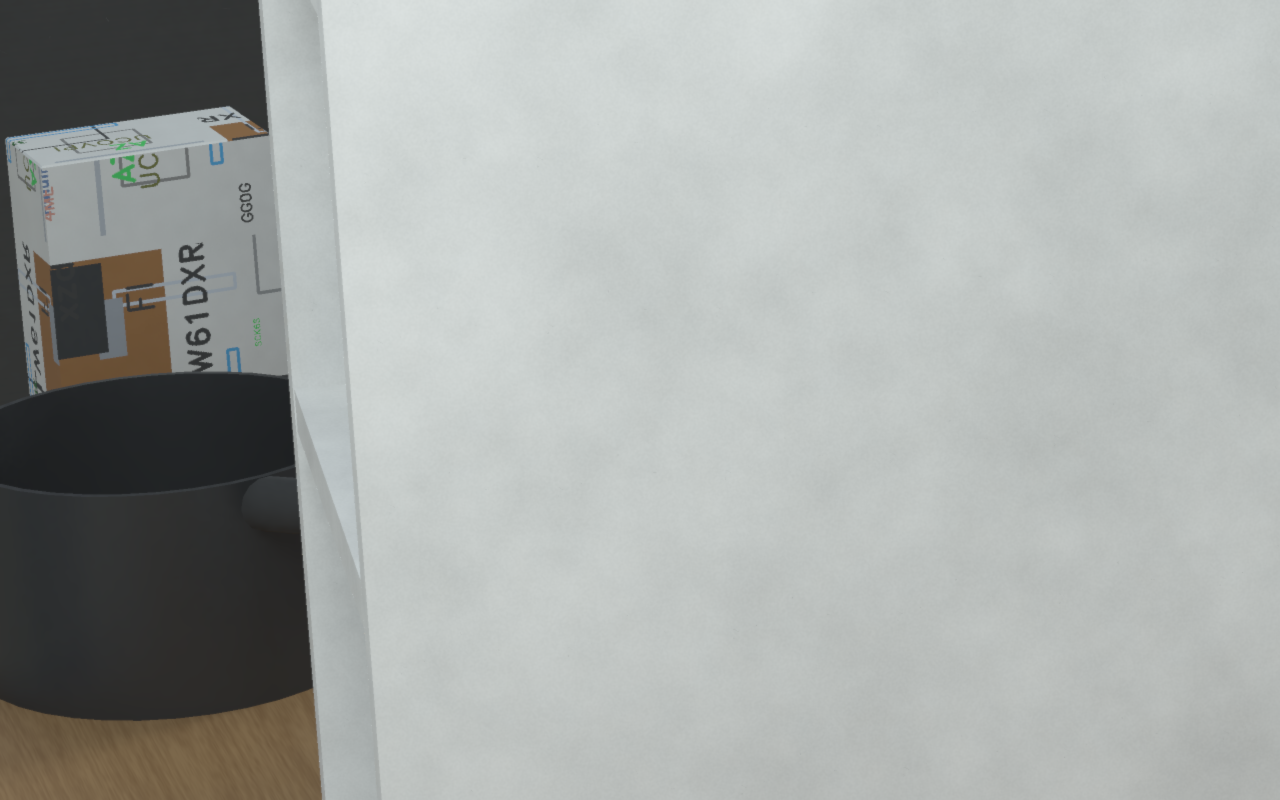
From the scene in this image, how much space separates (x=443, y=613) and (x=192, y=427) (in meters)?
0.645

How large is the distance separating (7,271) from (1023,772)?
1217 mm

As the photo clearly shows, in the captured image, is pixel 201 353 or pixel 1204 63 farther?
pixel 201 353

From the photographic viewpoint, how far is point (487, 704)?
4.681ft

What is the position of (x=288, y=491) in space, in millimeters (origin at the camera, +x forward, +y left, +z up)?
(1866, 137, -36)

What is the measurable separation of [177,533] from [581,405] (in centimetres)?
51.1

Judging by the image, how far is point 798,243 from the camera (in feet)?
4.601

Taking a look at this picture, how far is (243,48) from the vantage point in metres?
2.577

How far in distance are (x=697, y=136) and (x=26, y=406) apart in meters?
0.690

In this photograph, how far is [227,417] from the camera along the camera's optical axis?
204.1 cm

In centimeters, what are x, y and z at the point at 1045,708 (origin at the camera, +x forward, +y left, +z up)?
(145.7, -12.3, -9.4)

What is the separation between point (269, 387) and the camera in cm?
202.9

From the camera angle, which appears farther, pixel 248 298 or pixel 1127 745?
pixel 248 298

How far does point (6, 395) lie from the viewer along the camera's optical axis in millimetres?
2592

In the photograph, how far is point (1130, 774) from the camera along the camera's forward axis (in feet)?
4.815

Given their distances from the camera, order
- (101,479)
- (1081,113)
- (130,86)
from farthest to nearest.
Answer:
1. (130,86)
2. (101,479)
3. (1081,113)

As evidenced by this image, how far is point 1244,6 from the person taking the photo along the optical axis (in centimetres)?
140.4
